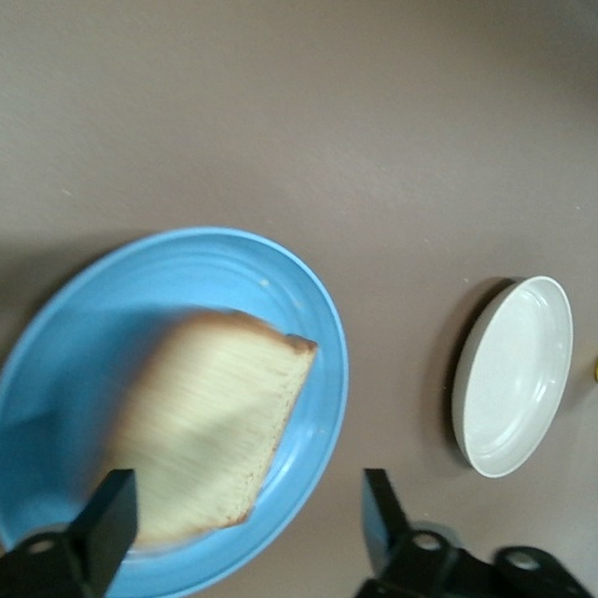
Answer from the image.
Which way must the plate at pixel column 513, row 368 move to reach the slice at pixel column 211, row 399, left or right? left
Which way, closer to the camera or farther from it, must the plate at pixel column 513, row 368 be carried to arrive at the slice at pixel column 211, row 399? closer
Is the slice at pixel column 211, row 399 too wide to fit in the gripper, which opens to 5 cm? Reply YES or NO. YES
